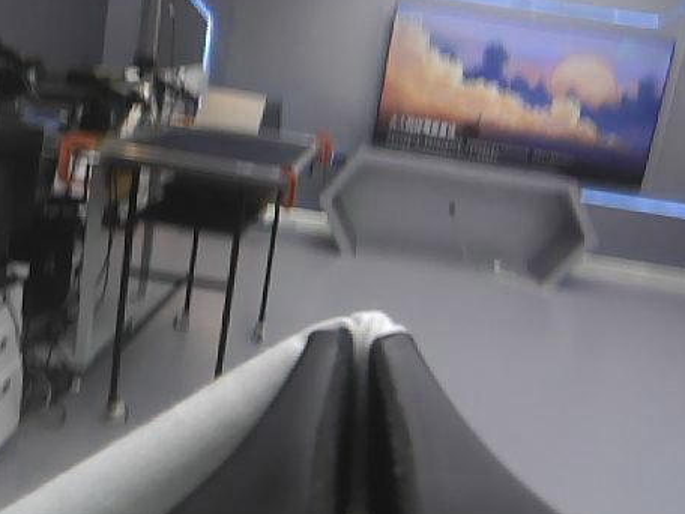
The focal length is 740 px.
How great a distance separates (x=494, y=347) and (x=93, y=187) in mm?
2140

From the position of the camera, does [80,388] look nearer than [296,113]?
Yes

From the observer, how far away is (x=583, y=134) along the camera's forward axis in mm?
4708

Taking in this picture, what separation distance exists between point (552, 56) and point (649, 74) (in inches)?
23.55

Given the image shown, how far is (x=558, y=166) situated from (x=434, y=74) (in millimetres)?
1005

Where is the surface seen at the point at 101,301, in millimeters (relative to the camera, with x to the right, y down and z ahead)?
(-1014, 183, 3179)

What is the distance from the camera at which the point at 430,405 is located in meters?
0.095

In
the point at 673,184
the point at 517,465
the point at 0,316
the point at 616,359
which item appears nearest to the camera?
the point at 0,316

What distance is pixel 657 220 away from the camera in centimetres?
484.5

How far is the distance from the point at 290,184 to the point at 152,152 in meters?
0.526

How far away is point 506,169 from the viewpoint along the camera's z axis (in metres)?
4.871

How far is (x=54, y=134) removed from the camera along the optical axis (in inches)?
102.68

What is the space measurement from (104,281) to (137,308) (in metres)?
0.521

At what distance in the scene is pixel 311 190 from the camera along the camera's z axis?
5.295m

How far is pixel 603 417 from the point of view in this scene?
10.741ft

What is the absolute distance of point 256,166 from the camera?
2720 mm

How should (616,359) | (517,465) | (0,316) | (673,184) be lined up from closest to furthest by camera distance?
(0,316) → (517,465) → (616,359) → (673,184)

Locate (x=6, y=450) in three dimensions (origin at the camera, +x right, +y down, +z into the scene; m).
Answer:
(-1.131, 0.645, 2.612)

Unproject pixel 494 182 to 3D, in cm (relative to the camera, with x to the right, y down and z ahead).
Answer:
(99.0, -48.3, 478.1)

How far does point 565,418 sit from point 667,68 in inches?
97.90

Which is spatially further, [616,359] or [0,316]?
[616,359]

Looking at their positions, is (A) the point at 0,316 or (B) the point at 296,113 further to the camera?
(B) the point at 296,113

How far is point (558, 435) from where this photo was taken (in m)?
3.064
